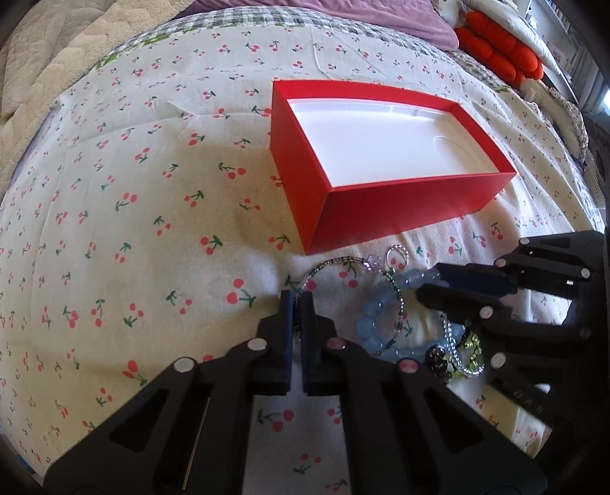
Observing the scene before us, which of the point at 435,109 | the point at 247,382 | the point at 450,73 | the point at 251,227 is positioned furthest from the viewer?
the point at 450,73

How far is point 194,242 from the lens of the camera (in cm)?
11.9

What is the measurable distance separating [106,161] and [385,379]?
230 millimetres

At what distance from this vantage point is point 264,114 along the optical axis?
179 millimetres

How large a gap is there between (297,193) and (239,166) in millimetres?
53

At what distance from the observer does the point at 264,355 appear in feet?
0.236

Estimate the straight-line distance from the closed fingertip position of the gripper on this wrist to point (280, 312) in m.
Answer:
0.034

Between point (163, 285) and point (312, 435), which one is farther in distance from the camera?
point (163, 285)

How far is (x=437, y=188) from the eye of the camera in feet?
0.337

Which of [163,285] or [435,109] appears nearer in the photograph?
[163,285]

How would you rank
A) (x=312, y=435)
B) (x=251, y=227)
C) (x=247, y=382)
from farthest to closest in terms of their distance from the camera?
(x=251, y=227) → (x=312, y=435) → (x=247, y=382)

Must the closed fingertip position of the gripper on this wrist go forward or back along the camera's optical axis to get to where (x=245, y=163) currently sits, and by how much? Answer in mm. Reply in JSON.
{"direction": "forward", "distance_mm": 21}

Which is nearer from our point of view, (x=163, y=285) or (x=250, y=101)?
(x=163, y=285)

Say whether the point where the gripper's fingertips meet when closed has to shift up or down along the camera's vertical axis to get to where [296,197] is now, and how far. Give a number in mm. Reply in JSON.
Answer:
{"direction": "up", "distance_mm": 58}

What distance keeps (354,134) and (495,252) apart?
15.5 cm

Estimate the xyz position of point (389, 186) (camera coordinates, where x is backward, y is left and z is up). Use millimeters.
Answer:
(-89, -38, 22)

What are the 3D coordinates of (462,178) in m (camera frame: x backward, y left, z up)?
(-0.099, -0.089, 0.033)

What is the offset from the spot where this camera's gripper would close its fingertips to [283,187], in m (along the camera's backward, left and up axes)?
(-0.017, 0.007, 0.069)

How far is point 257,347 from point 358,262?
80 millimetres

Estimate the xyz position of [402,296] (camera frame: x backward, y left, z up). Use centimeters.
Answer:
(-12.7, -6.4, -3.4)

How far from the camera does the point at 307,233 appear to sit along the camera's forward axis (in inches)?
4.64

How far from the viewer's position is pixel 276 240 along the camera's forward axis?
130mm

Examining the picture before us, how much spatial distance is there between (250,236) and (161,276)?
0.179 feet

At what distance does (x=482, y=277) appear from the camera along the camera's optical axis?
0.328ft

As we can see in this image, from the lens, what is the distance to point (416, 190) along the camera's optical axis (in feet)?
0.320

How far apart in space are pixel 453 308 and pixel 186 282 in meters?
0.144

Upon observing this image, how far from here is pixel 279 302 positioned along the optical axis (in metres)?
0.116
